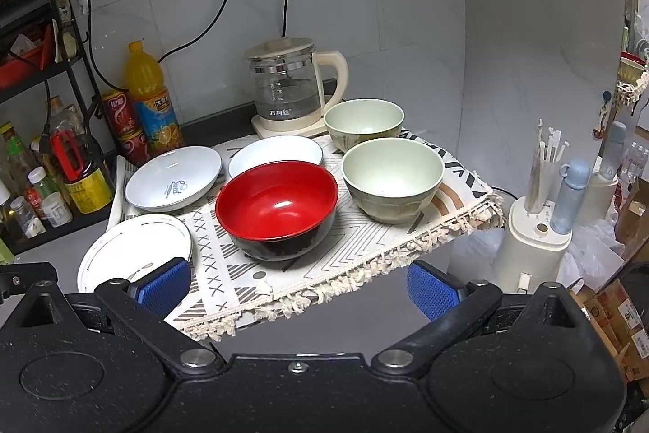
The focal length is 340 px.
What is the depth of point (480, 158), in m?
1.205
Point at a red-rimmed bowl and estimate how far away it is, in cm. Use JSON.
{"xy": [276, 210], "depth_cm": 52.3}
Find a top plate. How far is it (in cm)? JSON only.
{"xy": [181, 176], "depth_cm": 68.0}
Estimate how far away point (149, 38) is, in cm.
67.0
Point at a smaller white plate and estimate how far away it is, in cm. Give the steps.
Position in the image: (286, 147)
Opposite edges: (231, 160), (320, 146)
Span in the image = √((320 - 231)² + (160 - 146)²) = 90 px
Physical span ≈ 17.7 cm
Distance = focal length × physical span / span in the image = 340 × 17.7 / 90 = 66.9 cm
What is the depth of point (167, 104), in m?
0.693
